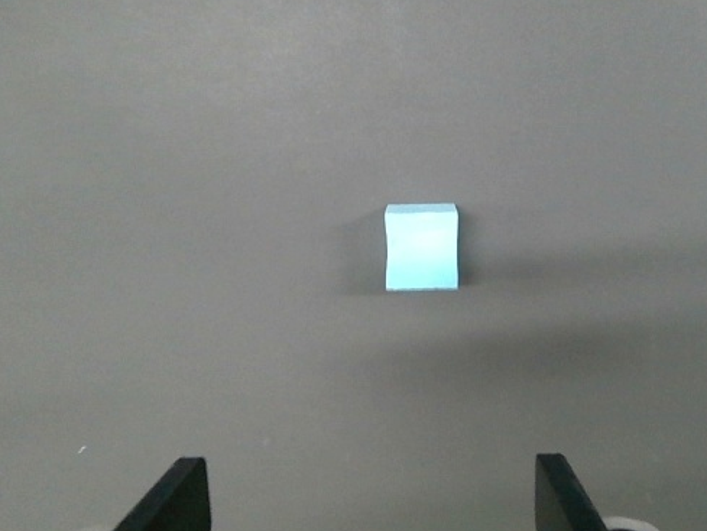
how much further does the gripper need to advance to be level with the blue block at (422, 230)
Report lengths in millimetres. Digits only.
279
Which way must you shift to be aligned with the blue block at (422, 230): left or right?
right
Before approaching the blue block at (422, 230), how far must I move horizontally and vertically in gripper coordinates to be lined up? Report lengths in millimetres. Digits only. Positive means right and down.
20, -76
